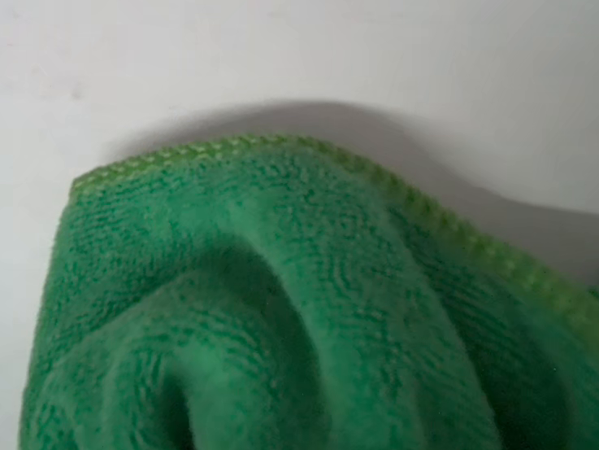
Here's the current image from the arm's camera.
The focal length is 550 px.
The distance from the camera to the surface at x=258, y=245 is 9cm.
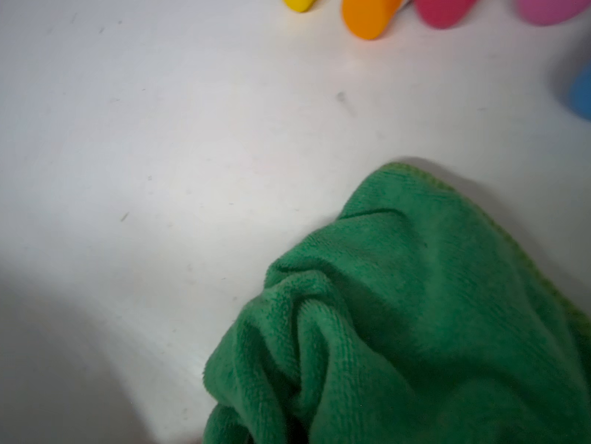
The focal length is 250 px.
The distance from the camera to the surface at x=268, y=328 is 8cm.
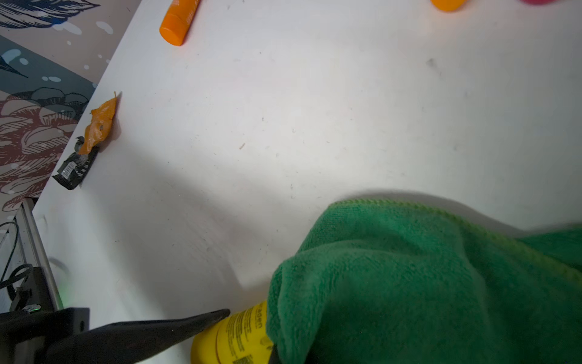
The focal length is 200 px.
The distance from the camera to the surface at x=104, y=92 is 38cm.
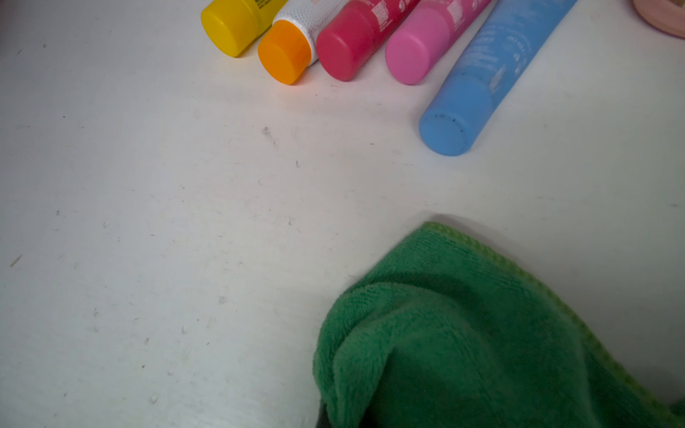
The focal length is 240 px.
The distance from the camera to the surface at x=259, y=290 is 11cm.
